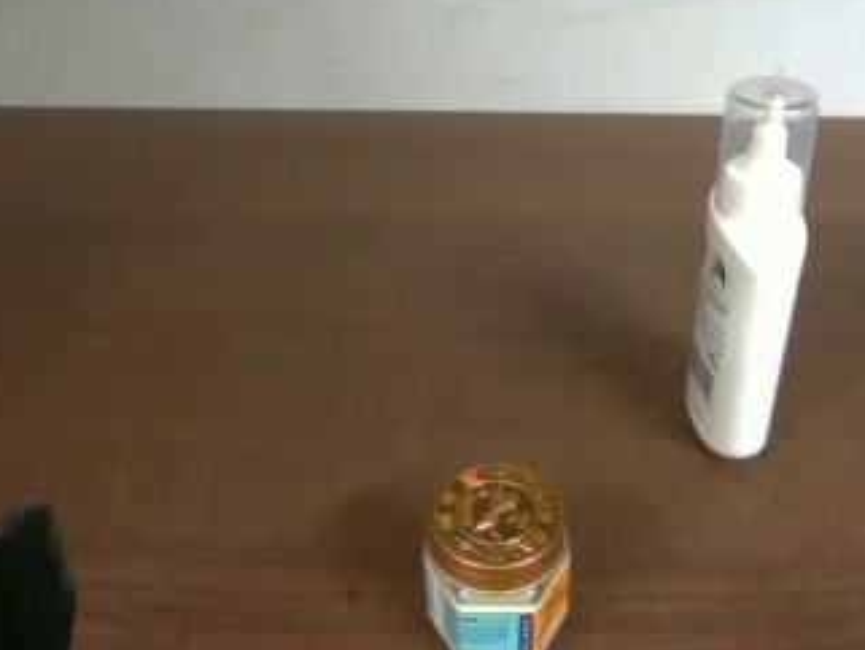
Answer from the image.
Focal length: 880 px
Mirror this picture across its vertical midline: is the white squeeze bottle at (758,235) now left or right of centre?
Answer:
Left
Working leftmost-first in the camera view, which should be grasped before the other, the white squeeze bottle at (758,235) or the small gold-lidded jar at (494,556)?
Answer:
The small gold-lidded jar
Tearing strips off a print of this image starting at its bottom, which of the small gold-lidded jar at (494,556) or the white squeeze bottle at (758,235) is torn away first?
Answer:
The small gold-lidded jar
